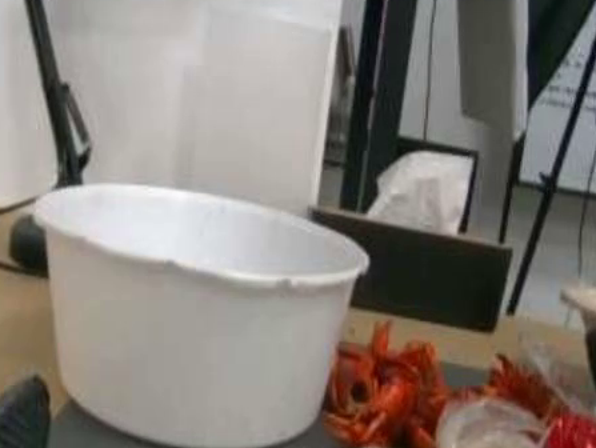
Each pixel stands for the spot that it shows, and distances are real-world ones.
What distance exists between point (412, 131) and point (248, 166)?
2.043m

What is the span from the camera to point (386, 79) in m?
0.949

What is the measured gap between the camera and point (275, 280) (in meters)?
0.346

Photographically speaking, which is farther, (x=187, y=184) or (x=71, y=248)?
(x=187, y=184)

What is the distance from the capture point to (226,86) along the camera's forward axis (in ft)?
2.539

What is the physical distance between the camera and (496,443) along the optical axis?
11.77 inches

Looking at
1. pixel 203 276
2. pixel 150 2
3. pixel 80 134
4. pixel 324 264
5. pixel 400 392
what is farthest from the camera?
pixel 150 2

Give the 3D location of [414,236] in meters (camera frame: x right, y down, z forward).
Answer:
(0.126, 0.013, 0.725)

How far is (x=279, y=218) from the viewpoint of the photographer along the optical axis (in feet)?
1.772

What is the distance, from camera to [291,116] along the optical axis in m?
0.776

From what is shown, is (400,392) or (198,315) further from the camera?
(400,392)

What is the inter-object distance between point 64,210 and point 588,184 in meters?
2.516

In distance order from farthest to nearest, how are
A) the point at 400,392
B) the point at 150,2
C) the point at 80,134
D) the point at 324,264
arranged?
the point at 150,2 → the point at 80,134 → the point at 324,264 → the point at 400,392

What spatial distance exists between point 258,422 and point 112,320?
0.095 m

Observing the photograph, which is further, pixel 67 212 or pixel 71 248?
pixel 67 212

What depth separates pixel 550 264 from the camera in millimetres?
2914

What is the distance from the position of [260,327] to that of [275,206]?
0.444 m

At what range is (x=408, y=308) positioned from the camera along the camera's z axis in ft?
2.421

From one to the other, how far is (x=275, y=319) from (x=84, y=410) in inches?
5.05

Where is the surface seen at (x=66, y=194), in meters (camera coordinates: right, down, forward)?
(-0.168, -0.016, 0.465)

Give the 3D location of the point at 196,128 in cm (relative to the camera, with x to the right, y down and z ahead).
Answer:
(-12.2, -8.3, 78.5)

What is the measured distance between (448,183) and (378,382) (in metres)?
0.316

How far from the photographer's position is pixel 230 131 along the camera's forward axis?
782 millimetres
